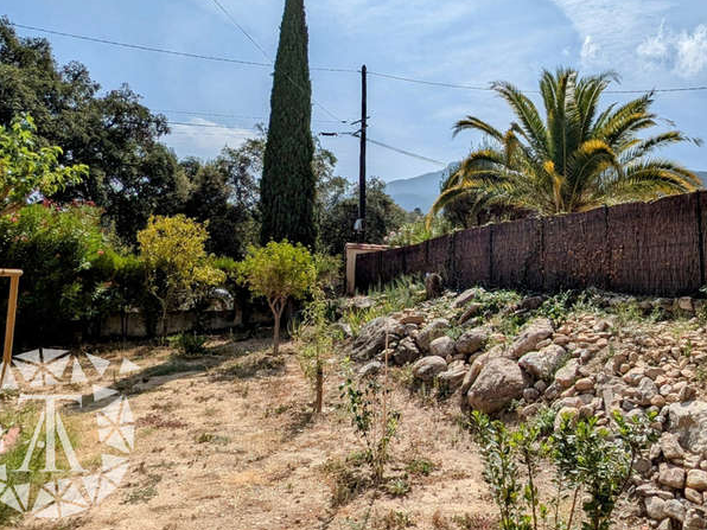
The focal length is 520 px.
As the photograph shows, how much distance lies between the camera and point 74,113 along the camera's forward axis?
18675mm

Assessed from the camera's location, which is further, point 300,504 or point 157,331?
point 157,331

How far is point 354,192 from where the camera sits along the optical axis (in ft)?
81.0

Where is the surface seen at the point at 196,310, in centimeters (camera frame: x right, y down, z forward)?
(-312, 89, 1252)

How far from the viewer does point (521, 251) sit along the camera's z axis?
27.0ft

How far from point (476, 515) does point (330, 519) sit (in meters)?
0.91

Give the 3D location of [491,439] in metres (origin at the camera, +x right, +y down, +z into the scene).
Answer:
(0.73, 0.89, 2.63)

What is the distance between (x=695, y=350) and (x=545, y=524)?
226 cm

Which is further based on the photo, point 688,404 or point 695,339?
point 695,339

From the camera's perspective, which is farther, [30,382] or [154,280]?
[154,280]

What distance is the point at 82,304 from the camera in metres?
10.6

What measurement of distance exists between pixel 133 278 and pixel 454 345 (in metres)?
7.17

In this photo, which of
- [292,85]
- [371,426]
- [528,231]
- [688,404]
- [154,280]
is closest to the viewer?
[688,404]

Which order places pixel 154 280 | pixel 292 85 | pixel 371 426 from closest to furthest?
pixel 371 426 → pixel 154 280 → pixel 292 85

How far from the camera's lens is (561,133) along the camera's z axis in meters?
9.41

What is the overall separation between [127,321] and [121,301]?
599 millimetres

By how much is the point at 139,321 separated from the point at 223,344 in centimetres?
176

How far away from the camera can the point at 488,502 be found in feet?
11.4

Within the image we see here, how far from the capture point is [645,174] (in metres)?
8.48

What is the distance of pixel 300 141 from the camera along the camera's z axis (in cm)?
1523

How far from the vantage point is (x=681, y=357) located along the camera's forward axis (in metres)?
3.97

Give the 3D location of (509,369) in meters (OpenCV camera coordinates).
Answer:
(1.62, 1.05, 5.09)

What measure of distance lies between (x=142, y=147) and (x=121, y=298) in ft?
34.7
